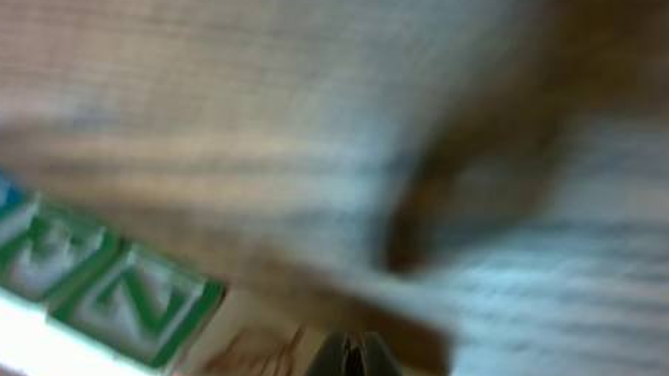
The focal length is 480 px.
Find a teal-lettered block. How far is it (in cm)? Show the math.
Position in the image: (141, 303)
Edges: (87, 274), (192, 331)
Apparent span = sqrt((192 - 87)^2 + (331 - 274)^2) = 119 px
Real span: about 3.0 cm
Depth = focal length * real span / apparent span = 480 * 3.0 / 119 = 12.1 cm
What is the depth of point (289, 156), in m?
0.10
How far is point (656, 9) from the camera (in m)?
0.06
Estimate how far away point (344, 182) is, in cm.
9.6
